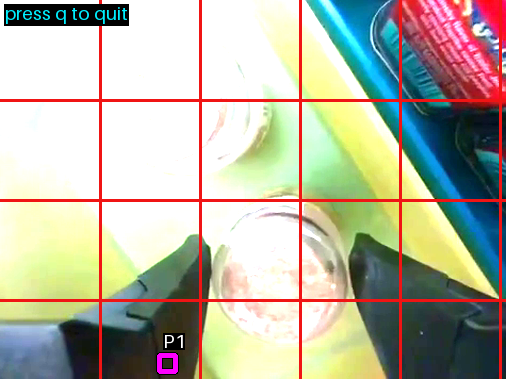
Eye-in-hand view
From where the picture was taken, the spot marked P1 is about 0.065 meters away.
